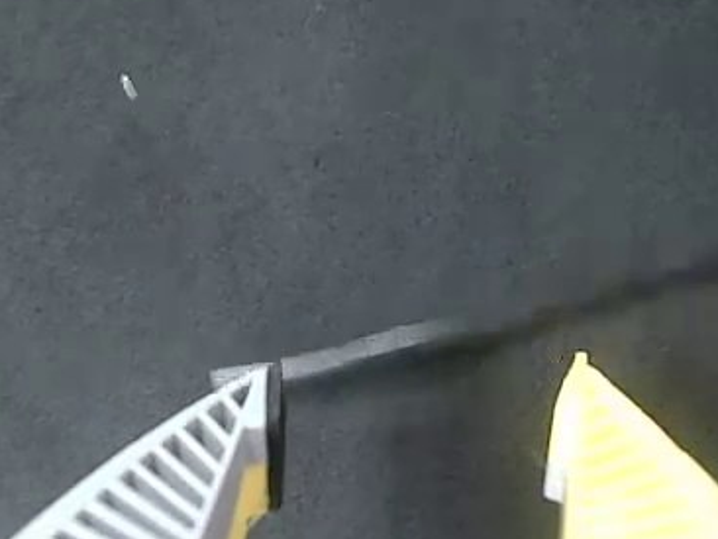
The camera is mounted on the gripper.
Identify whichever of pixel (613,520) and pixel (432,532) lies farther from the camera.
pixel (432,532)
What's the distance to pixel (244,443) from the camera position?
11.1 centimetres
Pixel (654,63) is less than 30 centimetres from camera, true? (Y/N)
Y
